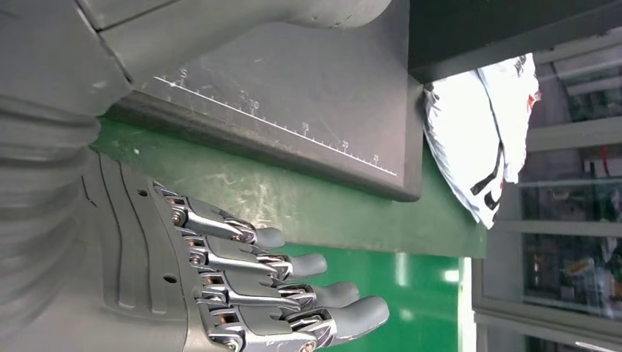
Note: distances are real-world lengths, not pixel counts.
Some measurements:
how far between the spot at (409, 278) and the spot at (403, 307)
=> 0.039 meters
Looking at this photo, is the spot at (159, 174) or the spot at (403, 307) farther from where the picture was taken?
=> the spot at (403, 307)
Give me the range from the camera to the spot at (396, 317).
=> 0.409 meters
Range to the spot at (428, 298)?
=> 0.469 meters
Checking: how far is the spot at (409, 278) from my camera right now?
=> 0.433 meters
